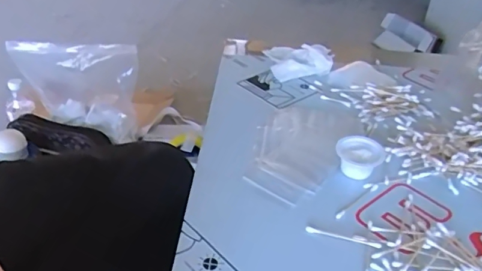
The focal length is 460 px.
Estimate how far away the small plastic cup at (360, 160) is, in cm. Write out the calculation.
Edge pixels: (336, 153), (386, 154)
Physical span ≈ 5.7 cm
Span in the image = √((386 - 336)² + (154 - 153)²) = 50 px
Depth = focal length × physical span / span in the image = 460 × 5.7 / 50 = 52.4 cm
